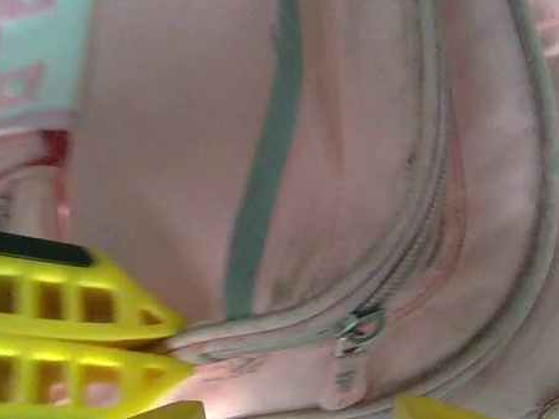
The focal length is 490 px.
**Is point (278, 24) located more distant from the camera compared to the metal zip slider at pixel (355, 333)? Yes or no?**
Yes

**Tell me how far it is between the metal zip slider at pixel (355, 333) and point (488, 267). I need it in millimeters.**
45 mm

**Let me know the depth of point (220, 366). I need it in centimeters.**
14.1 cm

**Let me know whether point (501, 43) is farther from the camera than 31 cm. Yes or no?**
No

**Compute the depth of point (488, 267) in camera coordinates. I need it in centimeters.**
14.2 cm

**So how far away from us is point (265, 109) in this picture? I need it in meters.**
0.174 m

